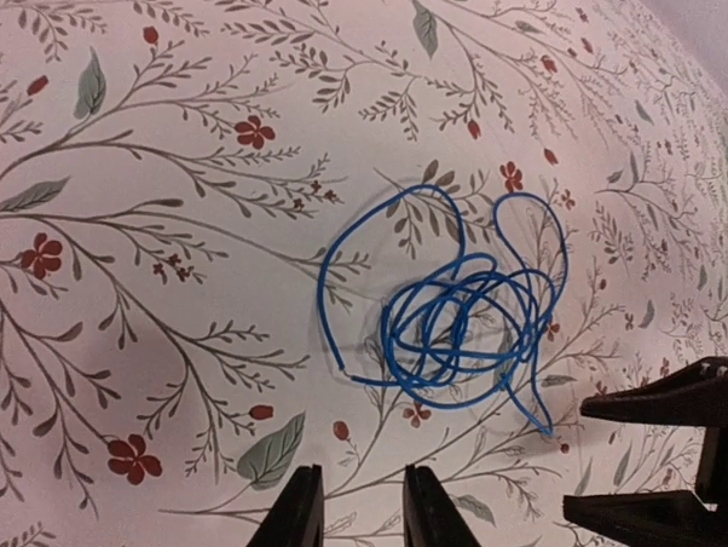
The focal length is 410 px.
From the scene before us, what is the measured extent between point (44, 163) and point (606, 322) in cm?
28.9

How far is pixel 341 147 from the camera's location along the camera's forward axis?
161 millimetres

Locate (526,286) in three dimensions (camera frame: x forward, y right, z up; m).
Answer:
(0.192, 0.080, -0.006)

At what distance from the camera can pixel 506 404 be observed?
179mm

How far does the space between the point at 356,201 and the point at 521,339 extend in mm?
100

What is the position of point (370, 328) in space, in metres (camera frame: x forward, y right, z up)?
(0.156, 0.003, -0.021)

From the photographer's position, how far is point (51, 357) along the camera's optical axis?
109mm

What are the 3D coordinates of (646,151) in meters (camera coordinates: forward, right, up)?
(0.272, 0.230, 0.099)

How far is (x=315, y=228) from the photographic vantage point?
0.152m

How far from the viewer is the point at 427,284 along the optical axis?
0.554 ft

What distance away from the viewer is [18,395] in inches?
4.00

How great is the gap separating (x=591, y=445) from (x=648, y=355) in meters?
0.086

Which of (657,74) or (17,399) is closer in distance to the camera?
(17,399)

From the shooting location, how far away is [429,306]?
16.7cm

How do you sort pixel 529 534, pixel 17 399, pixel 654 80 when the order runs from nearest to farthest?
pixel 17 399
pixel 529 534
pixel 654 80

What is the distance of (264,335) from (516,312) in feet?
0.387

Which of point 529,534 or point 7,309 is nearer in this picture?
point 7,309

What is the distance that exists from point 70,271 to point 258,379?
0.076m

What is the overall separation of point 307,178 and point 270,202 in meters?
0.018

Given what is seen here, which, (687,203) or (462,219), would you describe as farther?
(687,203)

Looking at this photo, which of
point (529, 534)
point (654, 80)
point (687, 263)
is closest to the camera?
point (529, 534)

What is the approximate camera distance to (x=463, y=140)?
188 mm

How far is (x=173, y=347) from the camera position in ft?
0.416
